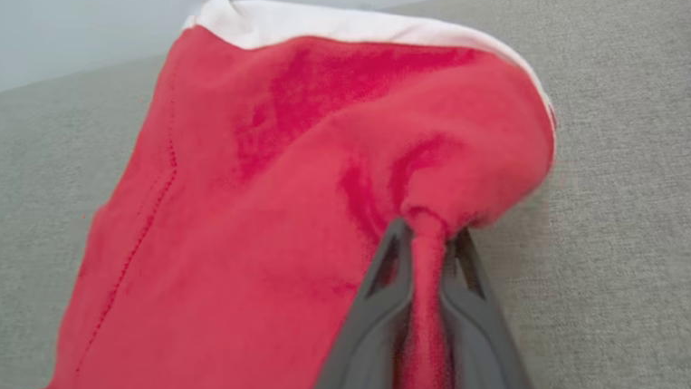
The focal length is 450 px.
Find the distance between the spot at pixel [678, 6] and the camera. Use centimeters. 22.1 centimeters
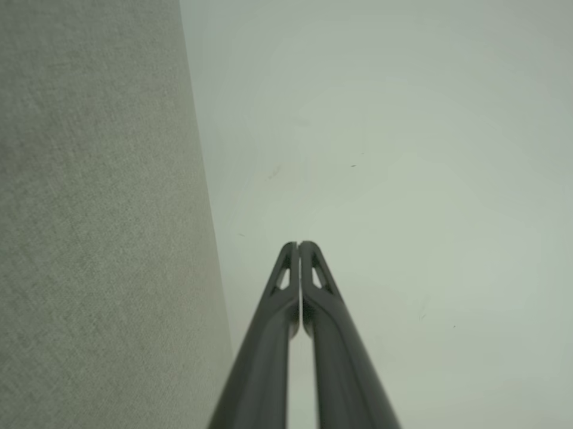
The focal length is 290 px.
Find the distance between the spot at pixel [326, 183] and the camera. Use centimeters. 63.2 centimeters
